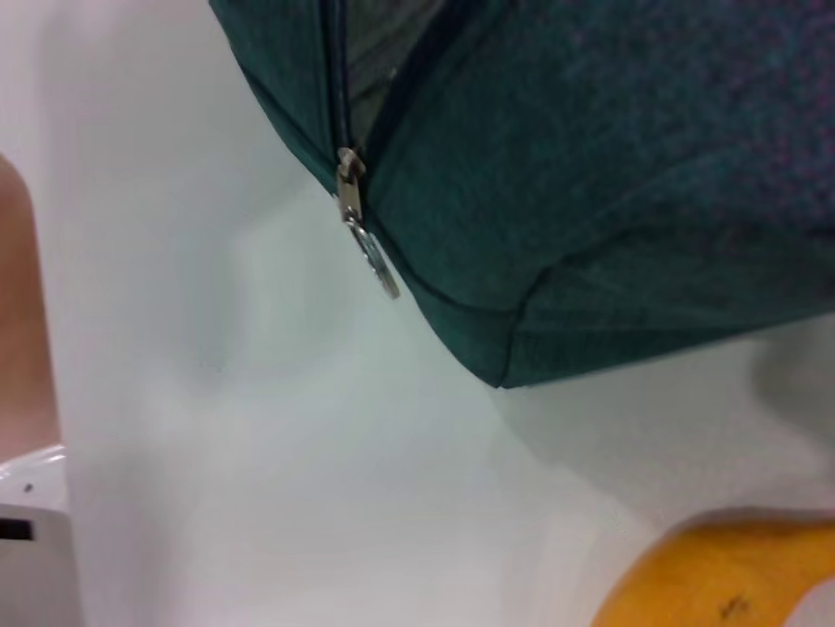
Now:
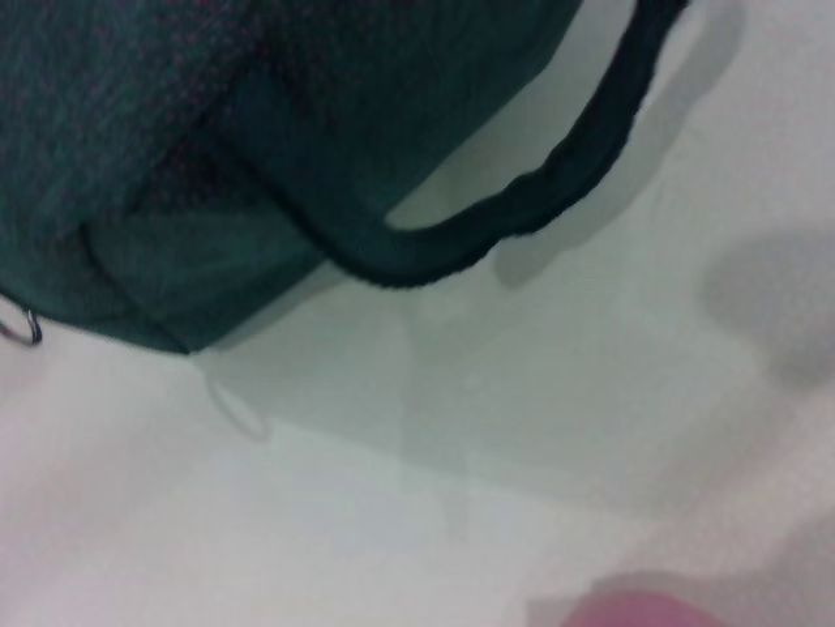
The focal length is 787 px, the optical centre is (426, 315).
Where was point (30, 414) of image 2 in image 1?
[282, 400]
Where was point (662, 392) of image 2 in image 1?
out of view
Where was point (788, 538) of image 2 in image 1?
out of view
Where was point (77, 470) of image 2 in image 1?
[318, 482]
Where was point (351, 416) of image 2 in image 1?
[650, 538]
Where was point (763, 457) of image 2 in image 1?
out of view
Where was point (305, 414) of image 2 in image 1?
[595, 515]
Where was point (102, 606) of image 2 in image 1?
out of view
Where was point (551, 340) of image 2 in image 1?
out of view
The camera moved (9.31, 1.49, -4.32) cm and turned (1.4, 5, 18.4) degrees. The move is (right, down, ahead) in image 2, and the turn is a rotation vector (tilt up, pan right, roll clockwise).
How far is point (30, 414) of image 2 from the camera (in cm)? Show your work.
In image 1: (282, 400)
Lens distortion: small
Corrected for the turn = (282, 400) rotated by (-1.4, -5, -18.4) degrees = (249, 474)
Parallax in x = 249 - 30 = 219 px
Pixels from centre = 249 - 426 = -177 px
Depth = (focal length * move right - pixels from centre * move ahead) / parallax = (787 * 9.31 - (-177) * (-4.32)) / 219 = (7326.97 - 764.64) / 219 = 6562.33 / 219 = 30.0 cm
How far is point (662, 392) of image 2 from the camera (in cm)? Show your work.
In image 1: out of view, so can't triangulate
Depth ~ 27.6 cm
